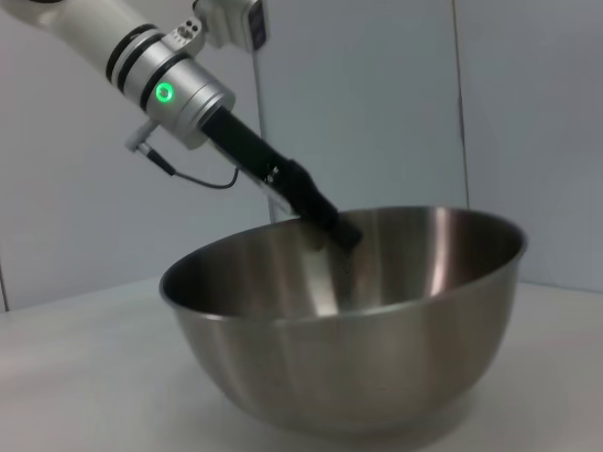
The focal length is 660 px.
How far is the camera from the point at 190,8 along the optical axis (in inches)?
36.79

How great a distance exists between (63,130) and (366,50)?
0.396m

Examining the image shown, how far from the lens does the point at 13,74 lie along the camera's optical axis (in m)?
0.819

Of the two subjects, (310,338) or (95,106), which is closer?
(310,338)

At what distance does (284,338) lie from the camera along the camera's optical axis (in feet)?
1.068

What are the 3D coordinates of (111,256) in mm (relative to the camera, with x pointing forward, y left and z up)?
(907, 258, -42)

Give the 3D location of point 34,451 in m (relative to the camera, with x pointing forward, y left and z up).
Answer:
(0.430, 0.171, -0.145)

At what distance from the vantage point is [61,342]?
2.218 feet

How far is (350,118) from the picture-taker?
2.829ft

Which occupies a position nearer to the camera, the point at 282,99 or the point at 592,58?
the point at 592,58

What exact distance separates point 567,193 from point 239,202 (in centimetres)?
50.3

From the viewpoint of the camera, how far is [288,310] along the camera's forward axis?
496 mm

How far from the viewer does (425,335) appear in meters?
0.328

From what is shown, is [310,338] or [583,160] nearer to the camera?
[310,338]

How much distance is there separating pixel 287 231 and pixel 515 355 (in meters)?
0.197

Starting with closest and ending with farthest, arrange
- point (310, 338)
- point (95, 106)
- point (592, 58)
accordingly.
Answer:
point (310, 338), point (592, 58), point (95, 106)

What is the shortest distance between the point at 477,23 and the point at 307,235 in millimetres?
330

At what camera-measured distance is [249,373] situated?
345 millimetres

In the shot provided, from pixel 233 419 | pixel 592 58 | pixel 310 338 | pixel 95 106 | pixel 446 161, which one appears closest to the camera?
pixel 310 338

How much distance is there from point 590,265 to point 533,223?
7.0cm

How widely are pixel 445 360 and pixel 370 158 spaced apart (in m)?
0.530

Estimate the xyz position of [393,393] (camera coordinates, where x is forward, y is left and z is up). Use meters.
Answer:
(0.338, -0.047, -0.085)

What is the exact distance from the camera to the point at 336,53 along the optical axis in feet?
2.819
